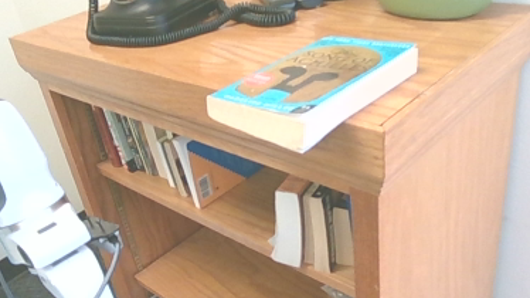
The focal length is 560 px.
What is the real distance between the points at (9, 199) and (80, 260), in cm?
9.8
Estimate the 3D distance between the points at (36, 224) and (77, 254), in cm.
5.9
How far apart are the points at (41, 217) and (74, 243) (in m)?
0.06
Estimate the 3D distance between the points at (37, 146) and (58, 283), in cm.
15.5
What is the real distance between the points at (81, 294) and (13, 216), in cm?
11.4
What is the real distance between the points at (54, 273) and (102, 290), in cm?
5.3
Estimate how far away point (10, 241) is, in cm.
60.4
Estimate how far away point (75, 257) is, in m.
0.59
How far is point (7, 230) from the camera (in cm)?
60.4
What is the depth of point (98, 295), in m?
0.59
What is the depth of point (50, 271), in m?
0.58
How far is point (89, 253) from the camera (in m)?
0.59
